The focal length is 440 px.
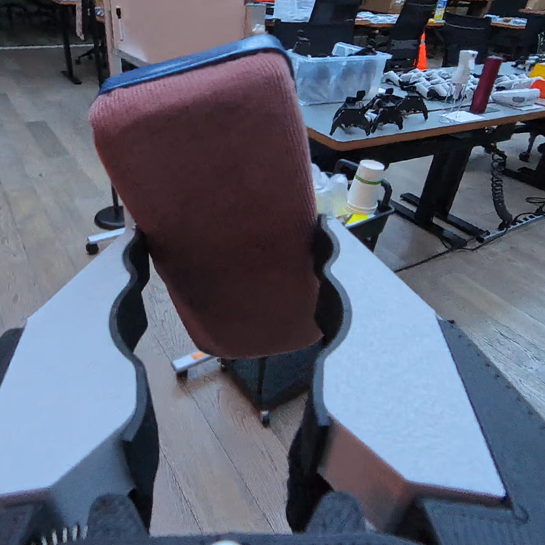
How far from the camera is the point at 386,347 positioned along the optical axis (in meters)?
0.09

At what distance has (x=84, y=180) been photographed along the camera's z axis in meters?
2.73

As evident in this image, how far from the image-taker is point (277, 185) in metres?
0.12

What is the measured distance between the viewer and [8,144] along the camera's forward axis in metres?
3.09

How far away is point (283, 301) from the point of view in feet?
0.49

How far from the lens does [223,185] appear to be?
12.1 centimetres

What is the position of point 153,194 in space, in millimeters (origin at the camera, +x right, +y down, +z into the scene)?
(-34, -22, 120)

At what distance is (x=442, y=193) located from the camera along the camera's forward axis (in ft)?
8.78

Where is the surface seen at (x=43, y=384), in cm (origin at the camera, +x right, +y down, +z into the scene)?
(-4.1, 2.0, 7.5)

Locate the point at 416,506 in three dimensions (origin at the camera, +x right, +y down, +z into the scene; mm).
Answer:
(19, 32, 64)

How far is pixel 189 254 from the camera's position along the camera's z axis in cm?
13.4

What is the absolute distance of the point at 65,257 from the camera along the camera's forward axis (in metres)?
2.02
